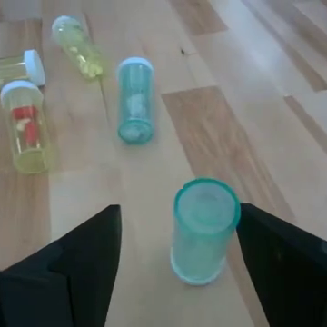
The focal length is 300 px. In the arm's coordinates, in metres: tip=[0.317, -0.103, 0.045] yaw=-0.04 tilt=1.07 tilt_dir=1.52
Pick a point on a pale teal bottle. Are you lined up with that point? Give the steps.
Pale teal bottle: at (203, 229)
Where the gripper would land if lowered vertically: (182, 218)
Offset right in the image: about 0.006 m
Offset up in the image: about -0.009 m
Image right, in the arm's axes = (cos(yaw), sin(yaw)) = (cos(-0.04), sin(-0.04)) = (0.999, -0.040)
Image up, in the arm's axes = (-sin(yaw), cos(yaw)) = (0.040, 0.999)
Move = offset right * image right + offset up * image up = 0.006 * (0.999, -0.040) + (-0.009) * (0.040, 0.999) = (0.006, -0.009) m
New position = tip + move = (0.317, -0.103) + (0.006, -0.009) = (0.323, -0.112) m
Length of the move = sqrt(0.006^2 + (-0.009)^2) = 0.011 m
Lined up (within 0.02 m)? 0.011 < 0.02, so yes
